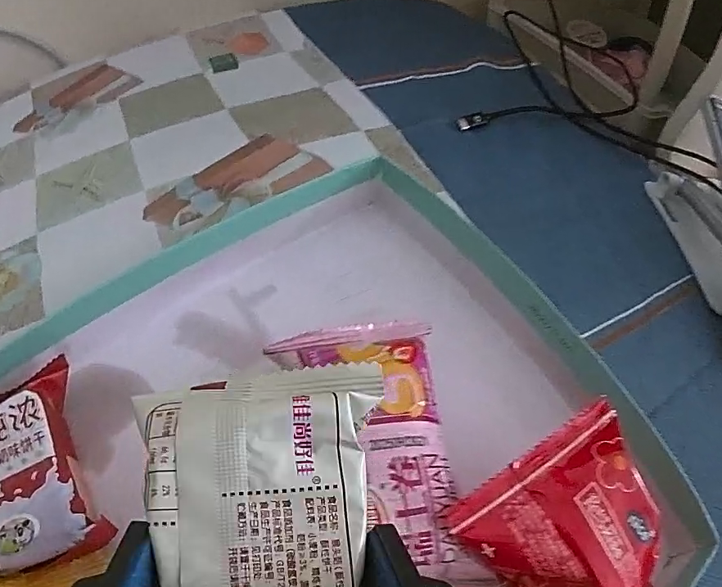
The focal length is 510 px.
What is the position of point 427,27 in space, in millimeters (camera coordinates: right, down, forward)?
(72, -247, 418)

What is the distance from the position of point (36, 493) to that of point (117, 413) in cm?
5.2

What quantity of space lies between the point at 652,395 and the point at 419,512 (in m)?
0.15

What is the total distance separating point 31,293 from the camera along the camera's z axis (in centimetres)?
21.7

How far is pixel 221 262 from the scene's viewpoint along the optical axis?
0.726ft

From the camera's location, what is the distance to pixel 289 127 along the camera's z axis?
30.0cm

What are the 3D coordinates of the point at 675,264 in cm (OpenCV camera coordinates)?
(19.9, -2.9, 27.3)

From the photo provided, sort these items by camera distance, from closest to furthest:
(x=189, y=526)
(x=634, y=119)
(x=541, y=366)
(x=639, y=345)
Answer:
(x=189, y=526), (x=541, y=366), (x=639, y=345), (x=634, y=119)

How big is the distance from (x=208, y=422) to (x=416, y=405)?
0.240ft

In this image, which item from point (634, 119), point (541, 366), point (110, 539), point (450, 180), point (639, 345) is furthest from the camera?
point (634, 119)

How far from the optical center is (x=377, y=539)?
4.02 inches

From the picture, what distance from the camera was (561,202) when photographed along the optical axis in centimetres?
28.7

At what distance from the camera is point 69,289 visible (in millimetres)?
220

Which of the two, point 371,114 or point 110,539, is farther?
point 371,114

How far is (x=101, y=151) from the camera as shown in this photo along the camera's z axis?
28.5 centimetres

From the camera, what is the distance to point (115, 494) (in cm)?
16.3

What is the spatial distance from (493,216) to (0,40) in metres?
0.40

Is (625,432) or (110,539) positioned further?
(625,432)

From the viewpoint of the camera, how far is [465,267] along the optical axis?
23.1cm

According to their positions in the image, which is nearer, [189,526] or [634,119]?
[189,526]

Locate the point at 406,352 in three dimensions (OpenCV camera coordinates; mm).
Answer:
(16, 20, 176)

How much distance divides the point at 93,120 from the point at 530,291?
0.982 ft

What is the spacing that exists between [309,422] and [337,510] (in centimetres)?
2.1
